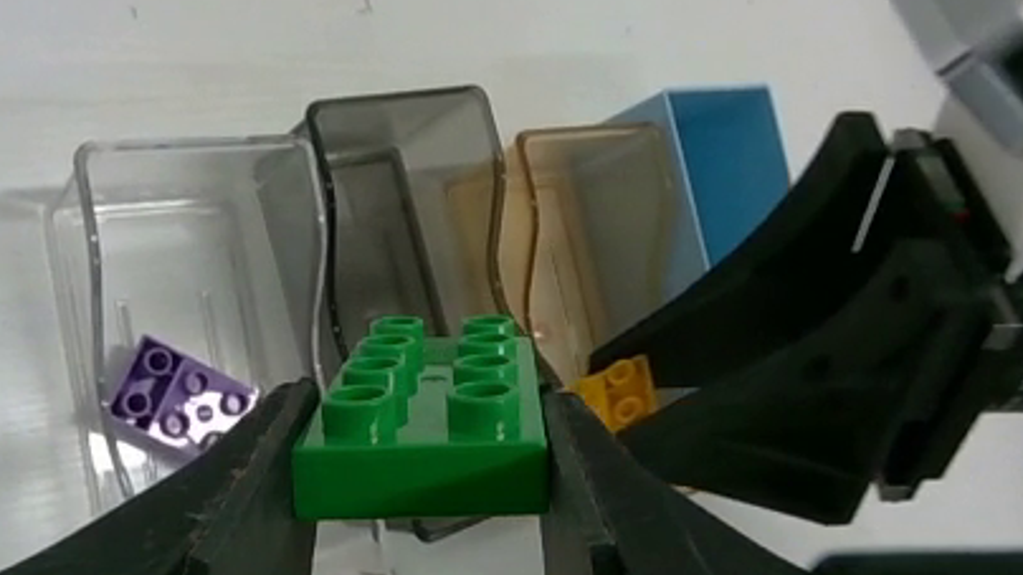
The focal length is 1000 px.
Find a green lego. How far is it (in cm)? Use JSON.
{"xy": [426, 429], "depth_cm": 13.0}
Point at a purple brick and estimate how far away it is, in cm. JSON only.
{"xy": [173, 398], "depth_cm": 34.6}
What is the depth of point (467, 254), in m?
0.452
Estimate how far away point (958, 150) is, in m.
0.261
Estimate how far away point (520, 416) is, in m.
0.132
